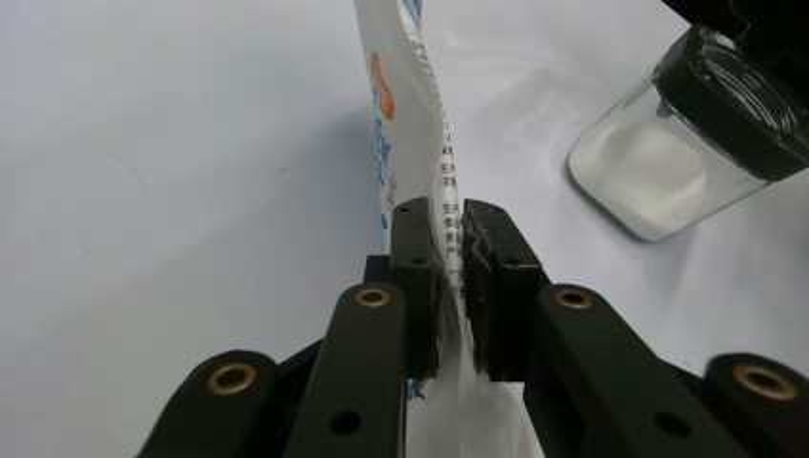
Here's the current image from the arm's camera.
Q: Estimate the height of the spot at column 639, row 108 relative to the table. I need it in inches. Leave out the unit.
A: 2.2
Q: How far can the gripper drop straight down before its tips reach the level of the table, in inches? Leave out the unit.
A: 2.0
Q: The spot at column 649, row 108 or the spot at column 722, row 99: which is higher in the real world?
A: spot at column 722, row 99
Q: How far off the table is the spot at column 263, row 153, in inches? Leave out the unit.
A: 0.0
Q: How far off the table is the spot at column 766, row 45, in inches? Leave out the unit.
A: 3.4
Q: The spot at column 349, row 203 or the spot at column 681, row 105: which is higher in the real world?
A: spot at column 681, row 105
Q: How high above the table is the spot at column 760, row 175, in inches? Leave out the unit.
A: 2.6
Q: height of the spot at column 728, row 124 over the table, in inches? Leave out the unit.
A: 3.0
